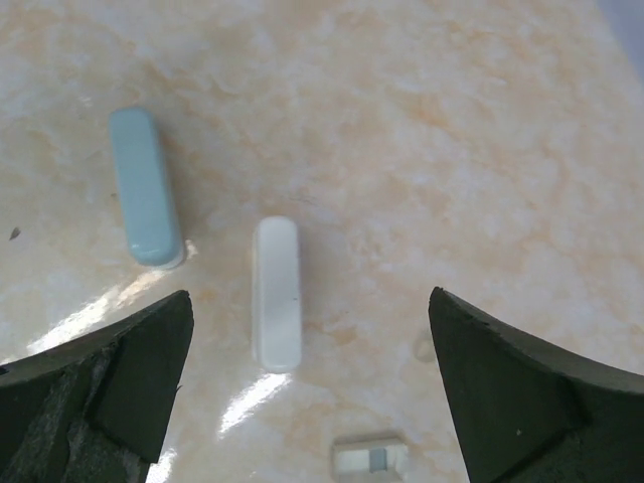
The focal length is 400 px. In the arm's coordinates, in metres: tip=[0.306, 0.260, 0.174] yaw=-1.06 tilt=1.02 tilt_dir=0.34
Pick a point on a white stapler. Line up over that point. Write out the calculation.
White stapler: pixel (277, 294)
Where the gripper would land: (267, 295)
Error right in the picture ~ 0.007 m
Error up in the picture ~ 0.002 m
Picture right, in the arm's axes = (cos(yaw), sin(yaw)) = (cos(-1.06), sin(-1.06)) = (0.489, -0.872)
Picture up, in the arm's axes = (-sin(yaw), cos(yaw)) = (0.872, 0.489)
Move = error right * picture right + error up * picture up = 0.007 * (0.489, -0.872) + 0.002 * (0.872, 0.489) = (0.005, -0.005) m
Goal = tip + move = (0.306, 0.260) + (0.005, -0.005) = (0.311, 0.255) m
Distance to move = sqrt(0.005**2 + (-0.005)**2) = 0.007 m
Already lined up (within 0.02 m)? 0.007 < 0.02, so yes
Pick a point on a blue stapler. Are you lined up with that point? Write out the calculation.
Blue stapler: pixel (146, 186)
Where the gripper would land: (267, 295)
Error right in the picture ~ -0.076 m
Error up in the picture ~ 0.067 m
Picture right, in the arm's axes = (cos(yaw), sin(yaw)) = (cos(-1.06), sin(-1.06)) = (0.489, -0.872)
Picture up, in the arm's axes = (-sin(yaw), cos(yaw)) = (0.872, 0.489)
Move = error right * picture right + error up * picture up = -0.076 * (0.489, -0.872) + 0.067 * (0.872, 0.489) = (0.021, 0.099) m
Goal = tip + move = (0.306, 0.260) + (0.021, 0.099) = (0.327, 0.359) m
Distance to move = sqrt(0.021**2 + 0.099**2) = 0.101 m
Lined up (within 0.02 m)? 0.101 >= 0.02, so no
